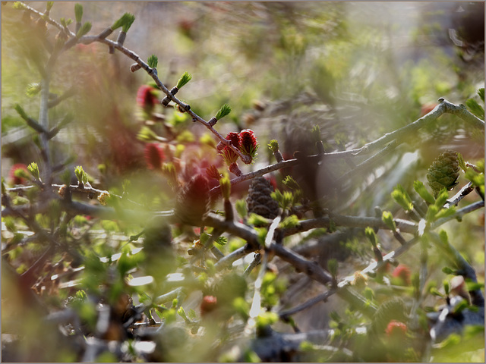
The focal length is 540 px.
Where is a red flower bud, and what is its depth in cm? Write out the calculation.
Location: (248, 143)
Endpoints: (245, 129), (250, 162)
Size in pixels = √((250 - 245)² + (162 - 129)²) = 33 px
Actual size ≈ 1.4 cm
Distance from the camera = focal length · actual size / size in pixels = 540 · 1.4 / 33 = 22.9 cm
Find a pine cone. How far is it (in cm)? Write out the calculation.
Location: (193, 201)
Endpoints: (186, 223), (201, 174)
Size in pixels = √((201 - 186)² + (223 - 174)²) = 51 px
Actual size ≈ 1.8 cm
Distance from the camera = focal length · actual size / size in pixels = 540 · 1.8 / 51 = 19.1 cm
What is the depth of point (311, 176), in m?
0.255
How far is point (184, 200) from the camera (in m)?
0.187
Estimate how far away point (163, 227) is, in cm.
19.3
